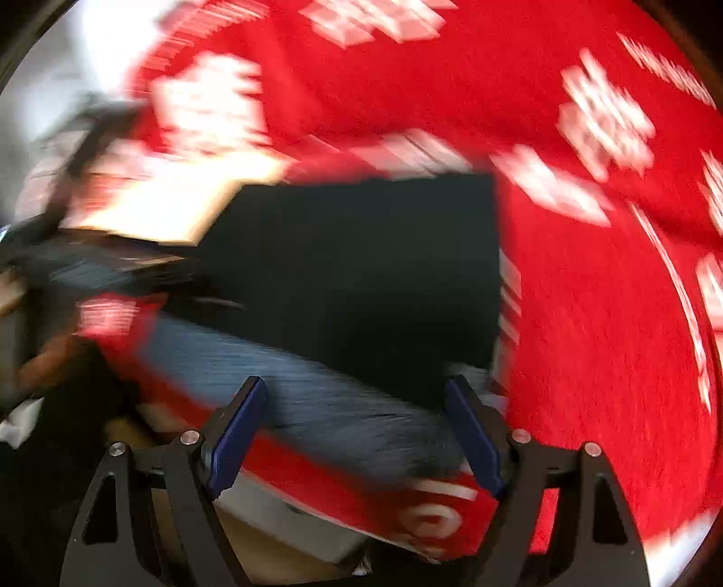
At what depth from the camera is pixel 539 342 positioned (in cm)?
16.5

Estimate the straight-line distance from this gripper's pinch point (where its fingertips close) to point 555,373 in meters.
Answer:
0.139

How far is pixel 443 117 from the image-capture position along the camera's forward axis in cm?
36.6

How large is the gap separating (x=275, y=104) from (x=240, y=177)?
0.599ft

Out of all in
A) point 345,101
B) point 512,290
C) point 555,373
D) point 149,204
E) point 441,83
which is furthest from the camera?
point 149,204

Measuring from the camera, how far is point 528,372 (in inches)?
6.20

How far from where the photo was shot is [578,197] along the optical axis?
0.804 ft

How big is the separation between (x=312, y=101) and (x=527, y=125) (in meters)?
0.395

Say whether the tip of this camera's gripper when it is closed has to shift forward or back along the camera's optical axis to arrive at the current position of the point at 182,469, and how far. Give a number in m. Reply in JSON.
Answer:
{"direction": "back", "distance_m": 0.073}

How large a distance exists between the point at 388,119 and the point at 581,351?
0.464 m

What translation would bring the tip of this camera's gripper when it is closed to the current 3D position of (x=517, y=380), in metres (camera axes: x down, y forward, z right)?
(0.013, 0.028, 0.106)

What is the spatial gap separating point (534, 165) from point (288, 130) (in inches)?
19.19

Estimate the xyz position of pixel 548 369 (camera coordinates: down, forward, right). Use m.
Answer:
(0.043, 0.154, 0.133)

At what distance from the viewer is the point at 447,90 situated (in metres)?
0.322

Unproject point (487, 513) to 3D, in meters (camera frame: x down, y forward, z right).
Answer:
(0.125, 0.118, 0.080)

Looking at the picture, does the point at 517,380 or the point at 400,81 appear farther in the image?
the point at 400,81

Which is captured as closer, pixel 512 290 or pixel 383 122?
pixel 512 290

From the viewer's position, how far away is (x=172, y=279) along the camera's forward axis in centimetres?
13.4

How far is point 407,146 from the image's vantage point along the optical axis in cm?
40.5

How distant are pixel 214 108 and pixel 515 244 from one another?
701 mm

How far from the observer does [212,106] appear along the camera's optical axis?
47.4cm

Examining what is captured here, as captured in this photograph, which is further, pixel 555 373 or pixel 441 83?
pixel 441 83

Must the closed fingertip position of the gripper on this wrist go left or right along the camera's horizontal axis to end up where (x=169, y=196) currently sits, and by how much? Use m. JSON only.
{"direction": "left", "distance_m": 0.444}

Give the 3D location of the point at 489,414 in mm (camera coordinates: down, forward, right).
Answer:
(38, 84, 47)

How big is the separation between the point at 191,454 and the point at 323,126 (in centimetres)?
57.5

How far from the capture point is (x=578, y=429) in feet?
0.407

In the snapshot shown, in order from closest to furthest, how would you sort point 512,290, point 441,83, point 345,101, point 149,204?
point 512,290 < point 441,83 < point 345,101 < point 149,204
